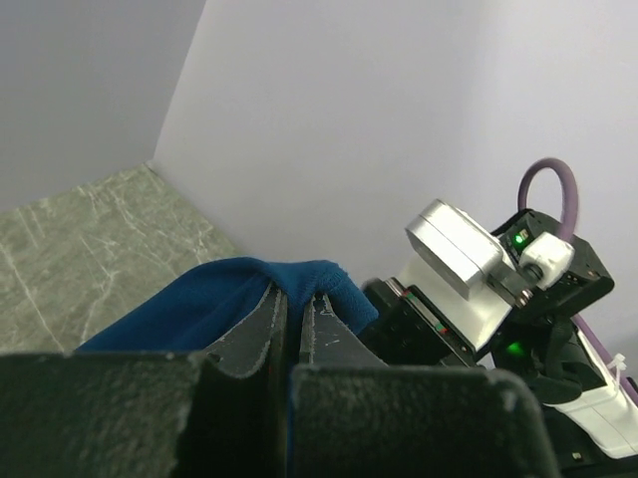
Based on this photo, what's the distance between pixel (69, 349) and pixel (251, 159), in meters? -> 0.459 meters.
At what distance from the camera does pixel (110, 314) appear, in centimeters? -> 63.4 centimeters.
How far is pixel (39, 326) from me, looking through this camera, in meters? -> 0.568 meters.
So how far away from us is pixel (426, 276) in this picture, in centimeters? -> 23.2 centimeters.
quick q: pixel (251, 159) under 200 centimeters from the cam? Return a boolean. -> True
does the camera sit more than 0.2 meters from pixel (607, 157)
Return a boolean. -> True
